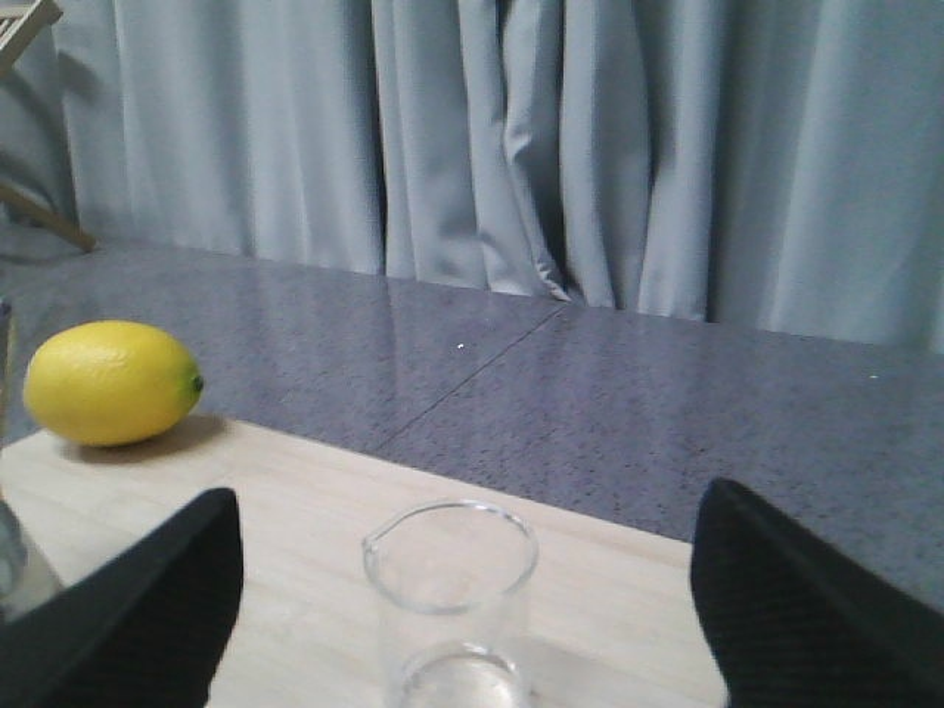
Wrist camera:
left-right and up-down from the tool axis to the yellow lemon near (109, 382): Left 6.9 inches / down 2.9 inches.
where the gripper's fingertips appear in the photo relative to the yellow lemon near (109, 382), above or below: Below.
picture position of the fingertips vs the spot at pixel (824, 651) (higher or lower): Higher.
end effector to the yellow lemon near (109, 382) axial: 8.9 inches.
